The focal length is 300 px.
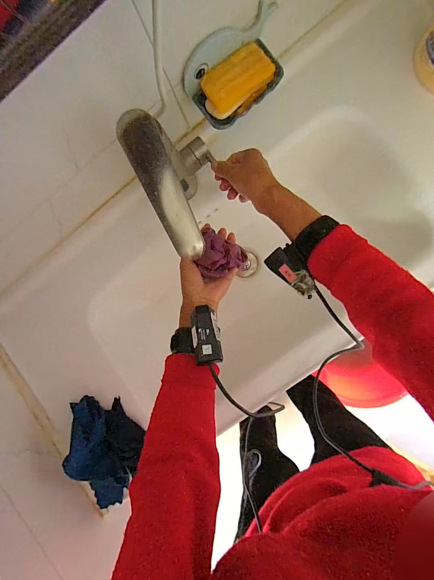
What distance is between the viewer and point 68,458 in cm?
52.6

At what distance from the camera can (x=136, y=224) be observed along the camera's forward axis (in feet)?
1.937

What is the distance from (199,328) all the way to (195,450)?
13.3cm

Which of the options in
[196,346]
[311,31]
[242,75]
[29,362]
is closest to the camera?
[196,346]

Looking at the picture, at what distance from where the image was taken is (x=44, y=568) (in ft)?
1.493

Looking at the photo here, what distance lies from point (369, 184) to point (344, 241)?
313mm

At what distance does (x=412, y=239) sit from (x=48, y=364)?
73.2 centimetres

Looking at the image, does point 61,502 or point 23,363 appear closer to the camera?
point 61,502

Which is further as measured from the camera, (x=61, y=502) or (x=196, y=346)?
(x=61, y=502)

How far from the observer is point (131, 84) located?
0.373 meters

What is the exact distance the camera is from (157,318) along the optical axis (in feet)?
2.035

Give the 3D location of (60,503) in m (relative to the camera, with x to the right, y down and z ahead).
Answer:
(-0.276, 0.374, 0.526)

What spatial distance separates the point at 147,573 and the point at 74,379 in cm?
43.9

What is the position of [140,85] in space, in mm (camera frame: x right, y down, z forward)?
(-97, -258, 379)

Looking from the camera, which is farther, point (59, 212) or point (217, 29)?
point (59, 212)

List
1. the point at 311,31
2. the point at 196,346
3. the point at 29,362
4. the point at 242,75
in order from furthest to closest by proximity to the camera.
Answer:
1. the point at 29,362
2. the point at 311,31
3. the point at 242,75
4. the point at 196,346

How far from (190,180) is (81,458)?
533 mm

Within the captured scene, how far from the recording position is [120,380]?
59.5cm

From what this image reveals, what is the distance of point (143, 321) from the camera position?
0.617 metres

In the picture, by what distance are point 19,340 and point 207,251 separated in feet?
1.460

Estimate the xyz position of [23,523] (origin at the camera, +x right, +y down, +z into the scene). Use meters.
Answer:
(-0.300, 0.361, 0.464)

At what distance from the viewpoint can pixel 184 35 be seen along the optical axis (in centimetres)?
37.9

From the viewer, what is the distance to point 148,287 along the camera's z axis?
616 millimetres
